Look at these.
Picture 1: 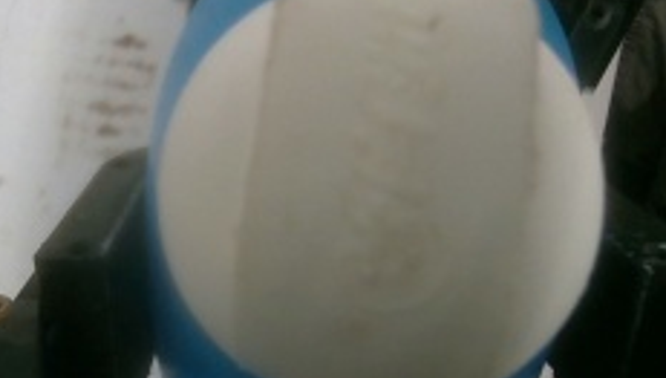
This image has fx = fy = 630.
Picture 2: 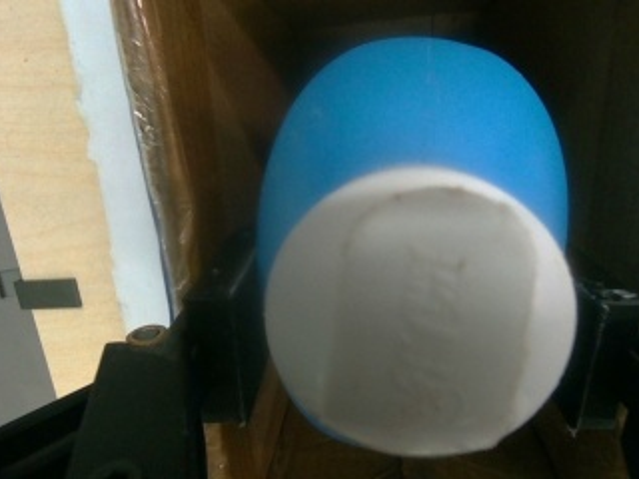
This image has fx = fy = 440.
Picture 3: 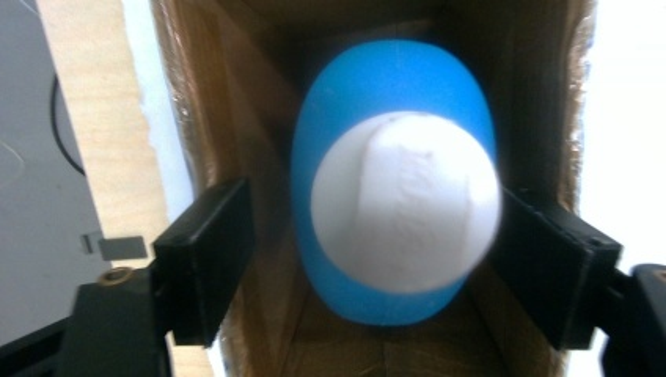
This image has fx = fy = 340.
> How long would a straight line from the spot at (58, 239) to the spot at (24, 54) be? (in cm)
56.8
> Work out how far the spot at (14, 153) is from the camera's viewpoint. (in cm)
105.0
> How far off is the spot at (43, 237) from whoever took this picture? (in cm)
111.0
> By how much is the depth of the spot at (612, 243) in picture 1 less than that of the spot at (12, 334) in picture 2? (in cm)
105.5
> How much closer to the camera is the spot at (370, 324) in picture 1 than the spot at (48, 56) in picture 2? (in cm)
19.6
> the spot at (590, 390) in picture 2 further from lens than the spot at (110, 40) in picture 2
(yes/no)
no
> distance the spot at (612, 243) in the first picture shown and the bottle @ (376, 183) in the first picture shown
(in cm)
3.6
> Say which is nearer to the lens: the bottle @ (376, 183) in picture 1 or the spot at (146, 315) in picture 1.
bottle @ (376, 183) in picture 1
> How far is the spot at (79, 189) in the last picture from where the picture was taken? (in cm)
105.2
